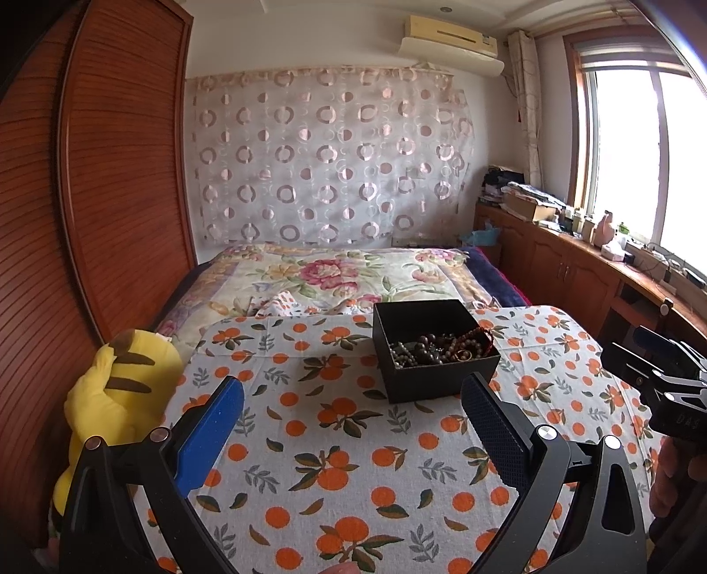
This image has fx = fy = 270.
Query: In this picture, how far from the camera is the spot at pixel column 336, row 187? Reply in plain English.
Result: The depth of the spot at pixel column 336, row 187 is 196.7 centimetres.
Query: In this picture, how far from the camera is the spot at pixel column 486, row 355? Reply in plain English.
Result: The depth of the spot at pixel column 486, row 355 is 29.0 centimetres.
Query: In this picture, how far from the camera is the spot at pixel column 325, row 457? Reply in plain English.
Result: The depth of the spot at pixel column 325, row 457 is 22.7 centimetres.
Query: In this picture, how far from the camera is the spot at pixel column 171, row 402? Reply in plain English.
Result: The depth of the spot at pixel column 171, row 402 is 26.2 centimetres.
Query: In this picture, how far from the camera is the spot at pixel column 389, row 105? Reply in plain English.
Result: The depth of the spot at pixel column 389, row 105 is 167.1 centimetres.
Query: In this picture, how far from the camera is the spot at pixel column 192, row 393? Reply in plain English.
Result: The depth of the spot at pixel column 192, row 393 is 28.0 centimetres.
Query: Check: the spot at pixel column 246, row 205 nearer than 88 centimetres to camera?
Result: No
